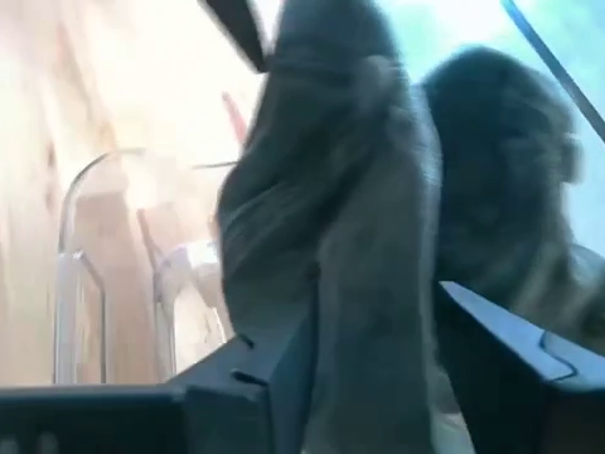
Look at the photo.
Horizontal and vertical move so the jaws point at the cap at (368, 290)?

0.4 cm left and 0.6 cm up, roughly.

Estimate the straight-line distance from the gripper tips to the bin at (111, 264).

Distance is 24.6 cm.

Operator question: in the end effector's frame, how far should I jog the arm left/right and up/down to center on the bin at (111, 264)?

Move 17.4 cm left and 6.7 cm down.

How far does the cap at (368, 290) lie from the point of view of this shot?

10.0 cm from the camera.

